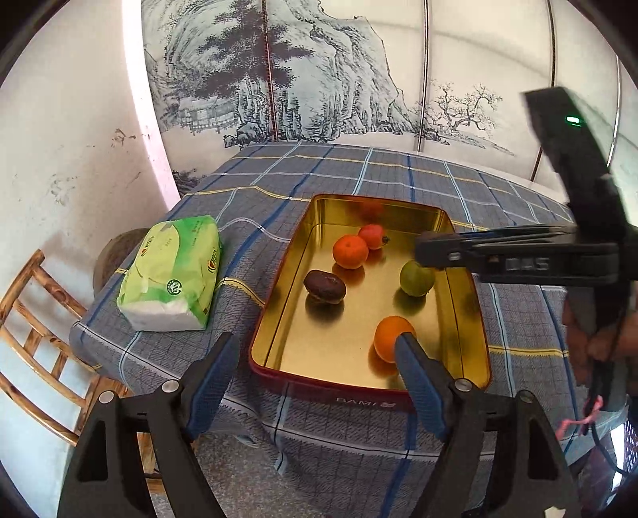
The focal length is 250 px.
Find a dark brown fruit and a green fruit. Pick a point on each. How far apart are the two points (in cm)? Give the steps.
Dark brown fruit: pixel (324, 286), depth: about 22.2 cm
Green fruit: pixel (417, 279), depth: about 22.8 cm
Gap across the image: about 9.2 cm
Depth gap = 22.8 - 22.2 = 0.6 cm
Straight-line distance = sqrt(gap across the image^2 + depth gap^2) = sqrt(9.2^2 + 0.6^2) = 9.2 cm
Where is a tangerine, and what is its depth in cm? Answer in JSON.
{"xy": [388, 330], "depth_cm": 18.6}
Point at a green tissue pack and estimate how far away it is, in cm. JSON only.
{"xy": [167, 288], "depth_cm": 20.6}
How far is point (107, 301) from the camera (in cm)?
24.7
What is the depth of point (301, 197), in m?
0.40
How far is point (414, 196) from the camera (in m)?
0.41
